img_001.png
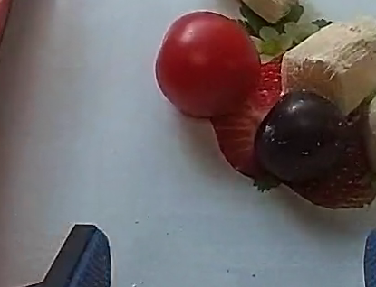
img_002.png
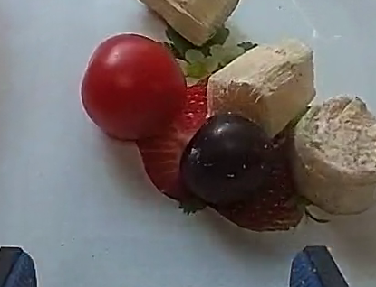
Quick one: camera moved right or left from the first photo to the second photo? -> right
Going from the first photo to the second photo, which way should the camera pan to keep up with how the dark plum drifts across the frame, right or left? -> left
